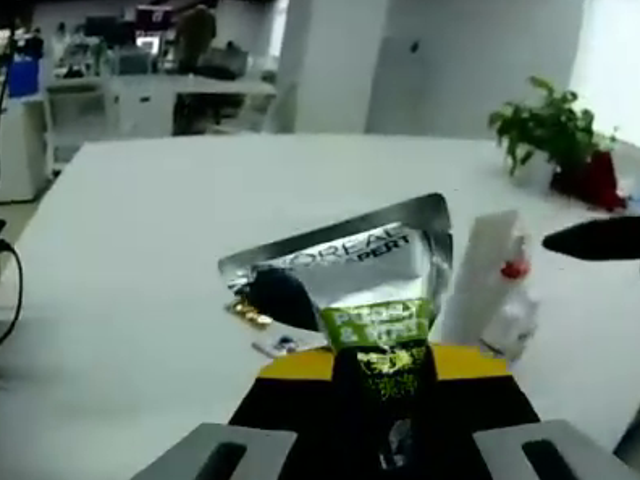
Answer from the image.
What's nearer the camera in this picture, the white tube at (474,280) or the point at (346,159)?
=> the white tube at (474,280)
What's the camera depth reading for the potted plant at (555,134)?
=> roughly 795 mm
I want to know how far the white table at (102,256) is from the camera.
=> roughly 444 mm
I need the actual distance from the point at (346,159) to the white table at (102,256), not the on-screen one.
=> roughly 731 mm
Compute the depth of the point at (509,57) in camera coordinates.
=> roughly 2187 mm
